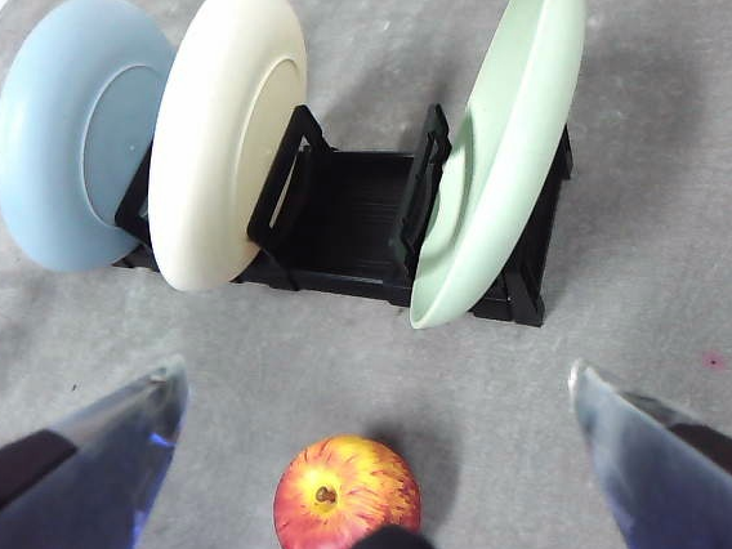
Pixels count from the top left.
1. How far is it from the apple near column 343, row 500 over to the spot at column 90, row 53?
About 30.3cm, straight-line.
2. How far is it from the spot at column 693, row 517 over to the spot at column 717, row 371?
About 24.7cm, straight-line.
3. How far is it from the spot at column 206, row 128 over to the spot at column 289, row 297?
About 17.0cm, straight-line.
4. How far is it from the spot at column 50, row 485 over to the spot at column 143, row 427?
About 2.5cm, straight-line.
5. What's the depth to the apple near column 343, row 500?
About 28.5cm from the camera.
